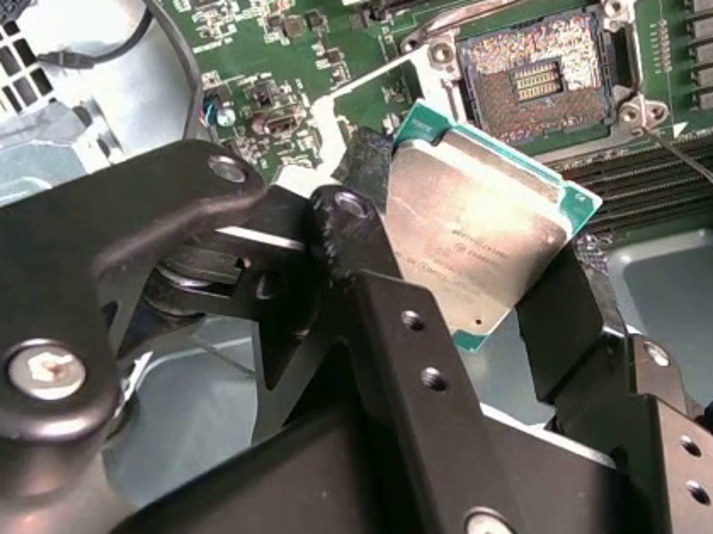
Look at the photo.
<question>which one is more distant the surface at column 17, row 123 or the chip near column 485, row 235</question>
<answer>The surface at column 17, row 123</answer>
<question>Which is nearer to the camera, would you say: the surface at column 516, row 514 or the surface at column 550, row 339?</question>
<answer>The surface at column 516, row 514</answer>
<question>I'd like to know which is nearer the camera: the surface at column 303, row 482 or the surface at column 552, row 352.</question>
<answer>The surface at column 303, row 482</answer>
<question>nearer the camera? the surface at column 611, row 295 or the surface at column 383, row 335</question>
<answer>The surface at column 383, row 335</answer>
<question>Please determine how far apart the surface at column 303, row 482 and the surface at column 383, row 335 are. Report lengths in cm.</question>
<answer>Approximately 2.2 cm</answer>
